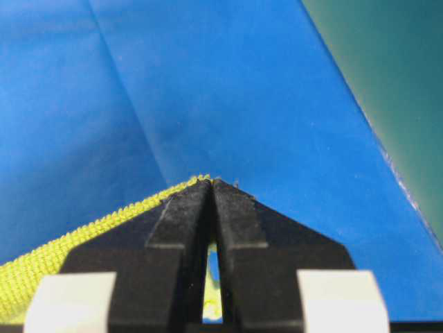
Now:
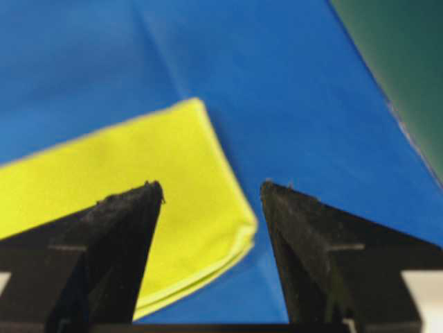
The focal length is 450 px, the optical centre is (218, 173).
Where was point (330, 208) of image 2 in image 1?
on the gripper
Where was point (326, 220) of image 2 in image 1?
on the gripper
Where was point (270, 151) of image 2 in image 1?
hidden
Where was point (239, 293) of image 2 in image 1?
out of view
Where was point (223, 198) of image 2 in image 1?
hidden
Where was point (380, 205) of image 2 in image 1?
[354, 251]
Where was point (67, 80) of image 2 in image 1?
out of view
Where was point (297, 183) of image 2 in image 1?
hidden
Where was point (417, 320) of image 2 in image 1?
on the gripper
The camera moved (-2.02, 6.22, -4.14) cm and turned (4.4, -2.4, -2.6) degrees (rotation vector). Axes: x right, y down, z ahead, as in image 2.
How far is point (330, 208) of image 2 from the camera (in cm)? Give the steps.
Match in image 1: it moves with the camera, so can't triangulate
Depth ≈ 11.8 cm
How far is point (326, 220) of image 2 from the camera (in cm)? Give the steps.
Match in image 1: it moves with the camera, so can't triangulate
Depth ≈ 10.8 cm
